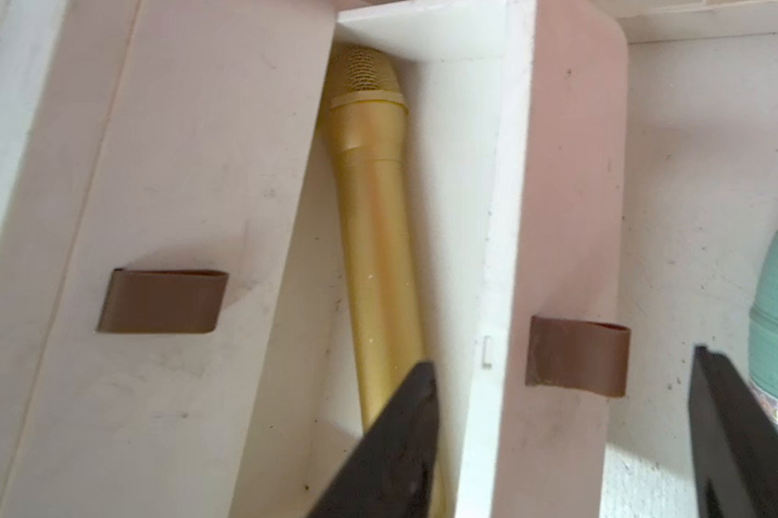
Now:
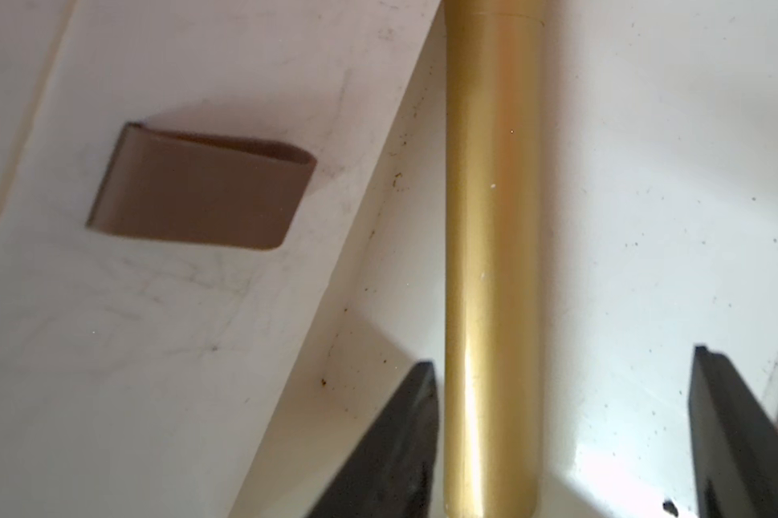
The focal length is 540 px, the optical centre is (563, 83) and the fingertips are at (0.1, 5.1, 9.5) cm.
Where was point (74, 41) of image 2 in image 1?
[84, 229]
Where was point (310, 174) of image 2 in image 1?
[225, 283]
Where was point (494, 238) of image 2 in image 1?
[378, 313]
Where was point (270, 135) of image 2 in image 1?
[201, 266]
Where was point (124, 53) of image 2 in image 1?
[109, 231]
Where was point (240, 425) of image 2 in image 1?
[213, 482]
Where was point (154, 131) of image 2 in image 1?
[129, 271]
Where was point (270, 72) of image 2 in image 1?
[194, 228]
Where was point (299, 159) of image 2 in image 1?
[216, 274]
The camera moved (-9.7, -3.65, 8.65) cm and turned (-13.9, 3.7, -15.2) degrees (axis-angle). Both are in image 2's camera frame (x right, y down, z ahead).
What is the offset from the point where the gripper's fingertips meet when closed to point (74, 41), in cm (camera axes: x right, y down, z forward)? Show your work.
Same point in image 1: (84, 229)
Lens distortion: small, but non-square pixels can throw off triangulation
Estimated depth ≈ 8.9 cm
Right of the camera = (x − centre x) × depth / focal length = (74 − 563) × 8.9 / 540 = -8.1 cm
Down from the camera = (y − centre y) × depth / focal length = (41 − 83) × 8.9 / 540 = -0.7 cm
Offset = (right, down, depth) − fingertips = (-8.1, -0.7, 8.9) − (0.1, 5.1, 9.5) = (-8.2, -5.8, -0.6) cm
Would closing now pinch that exact spot? no
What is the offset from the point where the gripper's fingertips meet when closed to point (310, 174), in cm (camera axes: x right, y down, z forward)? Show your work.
Same point in image 1: (225, 283)
Lens distortion: small
With the camera's turn undone = (225, 283) rotated by (13.9, -3.7, 15.2) degrees = (165, 52)
Parallax in x = 165 − 310 = -145 px
Pixels from centre = 165 − 563 = -398 px
Depth = (focal length × move right − pixels from centre × move ahead) / parallax = (540 × (-9.7) − (-398) × 8.65) / (-145) = (-5238 − (-3442.7)) / (-145) = -1795.3 / (-145) = 12.4 cm
Right of the camera = (x − centre x) × depth / focal length = (310 − 563) × 12.4 / 540 = -5.8 cm
Down from the camera = (y − centre y) × depth / focal length = (174 − 83) × 12.4 / 540 = 2.1 cm
Offset = (right, down, depth) − fingertips = (-5.8, 2.1, 12.4) − (0.1, 5.1, 9.5) = (-5.9, -3.0, 2.9) cm
Would closing now pinch that exact spot? no
